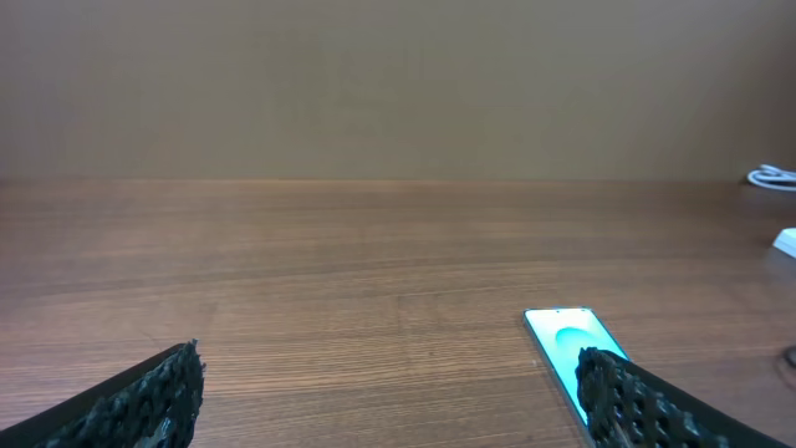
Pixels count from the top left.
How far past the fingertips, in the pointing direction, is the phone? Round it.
About 0.21 meters.
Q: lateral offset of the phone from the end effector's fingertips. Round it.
Around 0.15 meters to the right.
